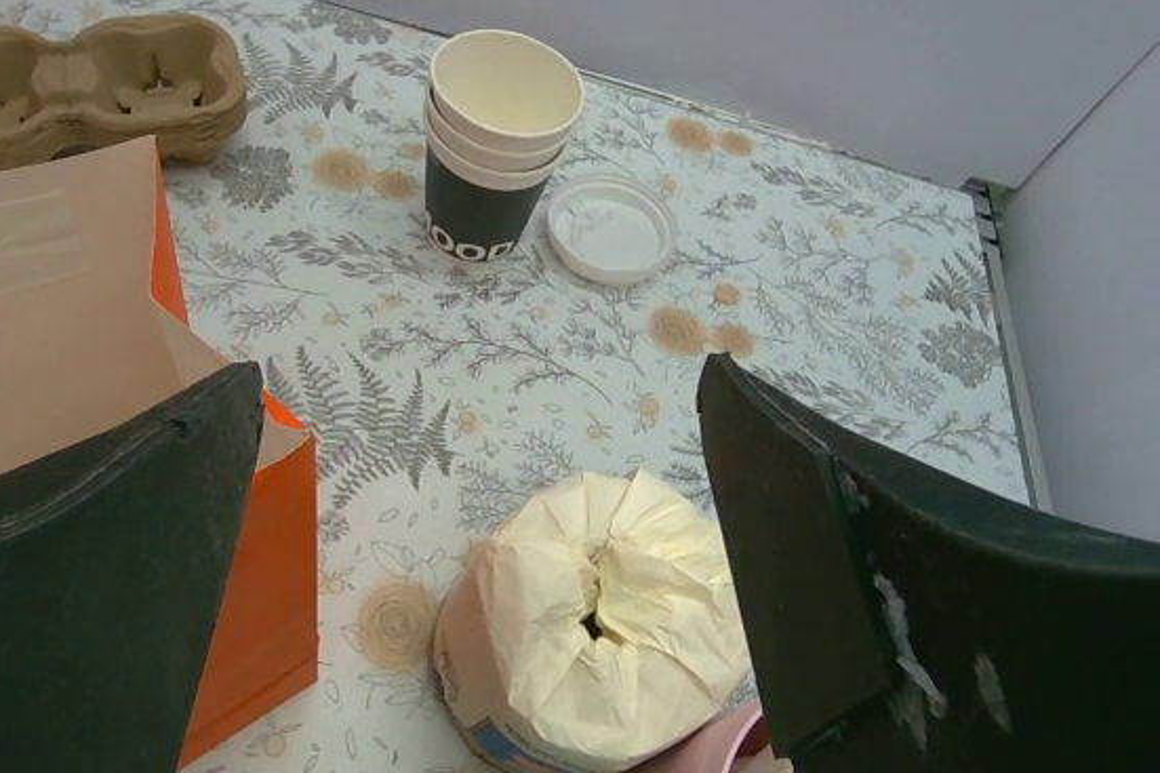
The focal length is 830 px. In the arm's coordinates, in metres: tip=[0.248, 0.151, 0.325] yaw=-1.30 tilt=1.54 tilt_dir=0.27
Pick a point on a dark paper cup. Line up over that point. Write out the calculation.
Dark paper cup: at (478, 209)
Where the gripper would land: (382, 720)
Error right in the image ≈ 0.032 m
Error up in the image ≈ 0.268 m
Image right, in the arm's axes = (cos(yaw), sin(yaw)) = (cos(-1.30), sin(-1.30)) = (0.267, -0.964)
Image up, in the arm's axes = (-sin(yaw), cos(yaw)) = (0.964, 0.267)
Move = error right × image right + error up × image up = 0.032 × (0.267, -0.964) + 0.268 × (0.964, 0.267) = (0.267, 0.041) m
Target = tip + move = (0.248, 0.151) + (0.267, 0.041) = (0.515, 0.192) m
Distance to move = √(0.267² + 0.041²) = 0.270 m
Lined up already (within 0.02 m)? 0.270 ≥ 0.02, so no
